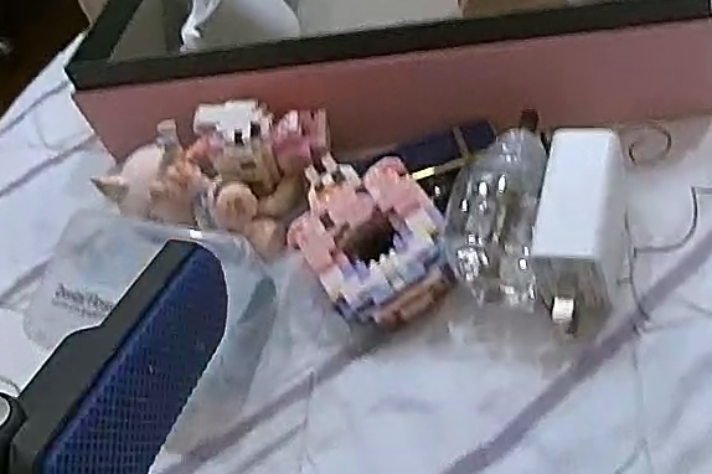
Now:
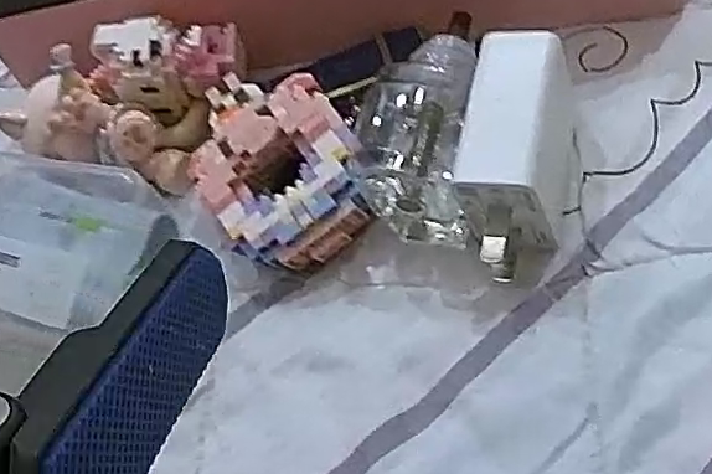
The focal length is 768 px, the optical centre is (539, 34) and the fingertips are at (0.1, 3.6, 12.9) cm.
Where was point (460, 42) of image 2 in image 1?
[530, 137]
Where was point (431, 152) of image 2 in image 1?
[507, 229]
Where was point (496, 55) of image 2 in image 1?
[565, 148]
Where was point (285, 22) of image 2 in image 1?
[368, 112]
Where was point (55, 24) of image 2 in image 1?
[149, 100]
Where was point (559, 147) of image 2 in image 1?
[616, 227]
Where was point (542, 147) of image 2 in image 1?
[604, 225]
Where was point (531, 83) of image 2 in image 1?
[596, 172]
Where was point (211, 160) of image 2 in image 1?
[312, 230]
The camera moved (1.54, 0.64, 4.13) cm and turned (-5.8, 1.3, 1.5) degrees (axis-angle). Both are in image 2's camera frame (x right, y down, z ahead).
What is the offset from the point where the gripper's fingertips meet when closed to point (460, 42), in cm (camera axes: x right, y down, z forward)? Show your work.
Same point in image 1: (530, 137)
Lens distortion: small
Corrected for the turn = (530, 137) rotated by (5.8, -1.3, -1.5) degrees = (514, 59)
Shift in x = 514 − 460 = 54 px
Pixels from centre = 514 − 539 = -25 px
Depth = (focal length × move right − pixels from centre × move ahead) / shift = (768 × 1.54 − (-25) × 4.13) / 54 = (1182.72 − (-103.25)) / 54 = 1285.97 / 54 = 23.8 cm
Right of the camera = (x − centre x) × depth / focal length = (460 − 539) × 23.8 / 768 = -2.4 cm
Down from the camera = (y − centre y) × depth / focal length = (42 − 34) × 23.8 / 768 = 0.2 cm
Offset = (right, down, depth) − fingertips = (-2.4, 0.2, 23.8) − (0.1, 3.6, 12.9) = (-2.5, -3.4, 10.9) cm
Is that point where the fingertips would close? no
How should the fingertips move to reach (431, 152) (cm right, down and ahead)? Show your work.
Same point in image 1: (507, 229)
Lens distortion: small
Corrected for the turn = (507, 229) rotated by (5.8, -1.3, -1.5) degrees = (494, 149)
Shift in x = 494 − 431 = 63 px
Pixels from centre = 494 − 539 = -45 px
Depth = (focal length × move right − pixels from centre × move ahead) / shift = (768 × 1.54 − (-45) × 4.13) / 63 = (1182.72 − (-185.85)) / 63 = 1368.57 / 63 = 21.7 cm
Right of the camera = (x − centre x) × depth / focal length = (431 − 539) × 21.7 / 768 = -3.1 cm
Down from the camera = (y − centre y) × depth / focal length = (152 − 34) × 21.7 / 768 = 3.3 cm
Offset = (right, down, depth) − fingertips = (-3.1, 3.3, 21.7) − (0.1, 3.6, 12.9) = (-3.2, -0.3, 8.8) cm
Is that point where the fingertips would close? no
